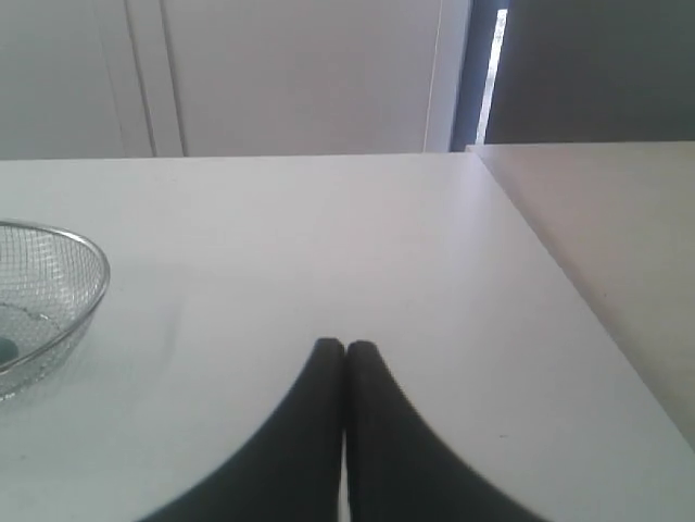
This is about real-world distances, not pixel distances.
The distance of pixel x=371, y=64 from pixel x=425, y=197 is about 338 mm.
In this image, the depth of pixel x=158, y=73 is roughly 878 mm.
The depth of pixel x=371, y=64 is 881 mm.
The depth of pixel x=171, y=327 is 454 mm.
